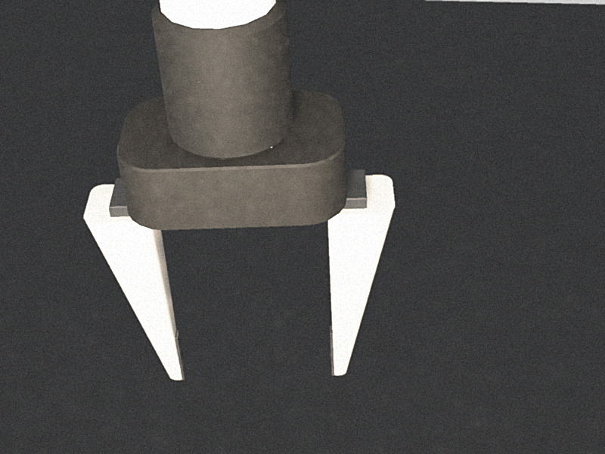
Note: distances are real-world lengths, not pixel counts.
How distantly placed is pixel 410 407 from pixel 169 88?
1.787m

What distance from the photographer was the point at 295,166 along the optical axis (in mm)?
418

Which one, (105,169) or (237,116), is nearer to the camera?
(237,116)

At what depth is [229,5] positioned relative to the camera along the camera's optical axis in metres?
0.382

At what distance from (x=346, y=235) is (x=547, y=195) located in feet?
8.425

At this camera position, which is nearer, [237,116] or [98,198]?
[237,116]

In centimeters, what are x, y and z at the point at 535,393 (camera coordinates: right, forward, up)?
(49.0, 216.1, -34.9)

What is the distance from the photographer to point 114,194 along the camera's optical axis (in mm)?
462

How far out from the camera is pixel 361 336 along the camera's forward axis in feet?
7.691

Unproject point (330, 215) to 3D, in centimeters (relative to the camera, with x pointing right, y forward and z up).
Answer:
(1.2, 43.8, 0.5)

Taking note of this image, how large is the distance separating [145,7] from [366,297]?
4.196 meters

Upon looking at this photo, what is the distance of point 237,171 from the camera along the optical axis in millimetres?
419

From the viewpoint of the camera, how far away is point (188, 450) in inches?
79.33

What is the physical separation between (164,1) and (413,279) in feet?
7.203

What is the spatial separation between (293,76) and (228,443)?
6.571 feet

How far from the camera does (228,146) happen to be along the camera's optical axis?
415 mm

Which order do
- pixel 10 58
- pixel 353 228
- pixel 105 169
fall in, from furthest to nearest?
1. pixel 10 58
2. pixel 105 169
3. pixel 353 228

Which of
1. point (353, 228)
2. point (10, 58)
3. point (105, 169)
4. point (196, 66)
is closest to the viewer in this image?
point (196, 66)

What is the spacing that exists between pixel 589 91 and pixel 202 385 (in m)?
2.045

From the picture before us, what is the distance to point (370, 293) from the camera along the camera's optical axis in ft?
8.203

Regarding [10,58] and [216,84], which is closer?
[216,84]

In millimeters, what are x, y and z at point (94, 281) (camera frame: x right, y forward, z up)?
(-519, 2559, -135)

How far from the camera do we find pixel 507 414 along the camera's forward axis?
2102mm
